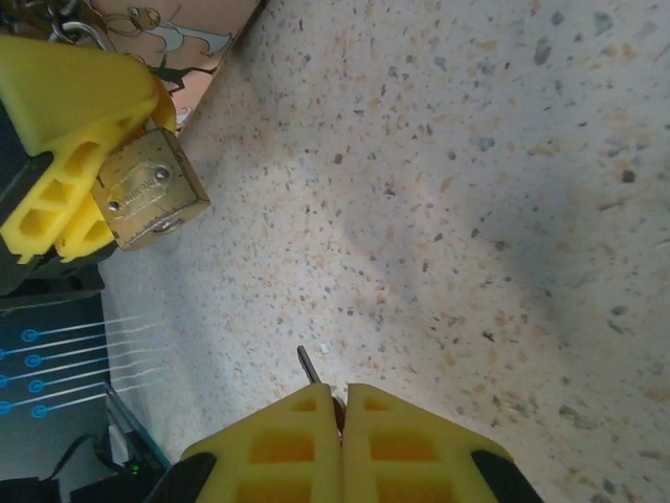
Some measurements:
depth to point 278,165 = 152 mm
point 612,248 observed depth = 68 mm
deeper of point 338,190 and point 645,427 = point 338,190
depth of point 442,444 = 65 mm
